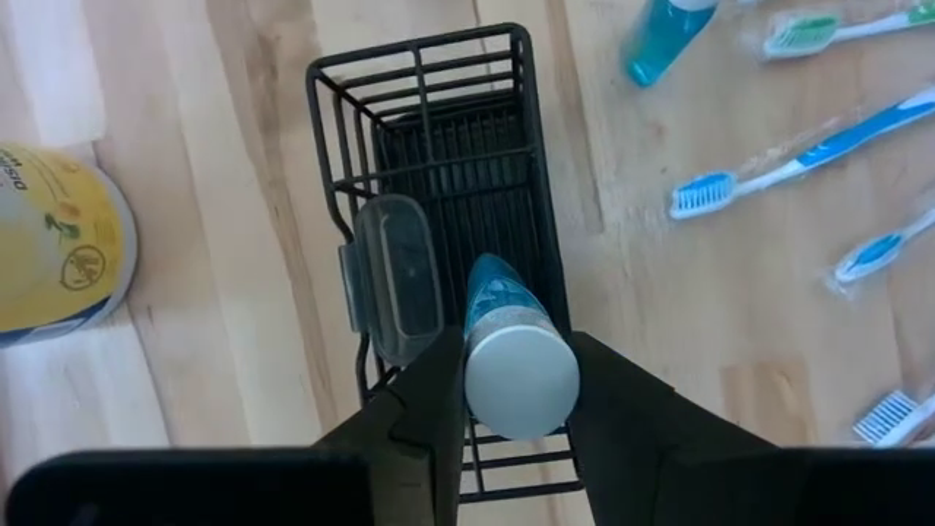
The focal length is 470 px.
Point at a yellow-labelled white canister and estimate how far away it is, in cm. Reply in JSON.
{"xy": [66, 219], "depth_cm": 23.1}
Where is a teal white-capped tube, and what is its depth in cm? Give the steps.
Pixel: (520, 370)
Endpoints: (468, 347), (569, 347)
Size in pixels = 569 - 468 = 101 px
Real size: about 1.8 cm
Distance = focal length * real size / size in pixels = 470 * 1.8 / 101 = 8.4 cm
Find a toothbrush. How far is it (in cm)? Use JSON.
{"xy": [703, 196], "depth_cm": 24.2}
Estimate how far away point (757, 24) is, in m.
0.24
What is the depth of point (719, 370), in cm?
25.3
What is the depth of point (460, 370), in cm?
8.5
